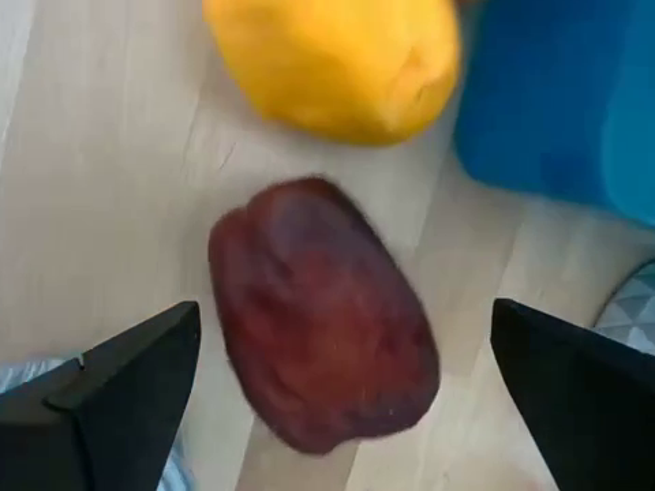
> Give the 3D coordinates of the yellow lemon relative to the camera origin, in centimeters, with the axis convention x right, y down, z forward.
0.7, -4.2, 10.3
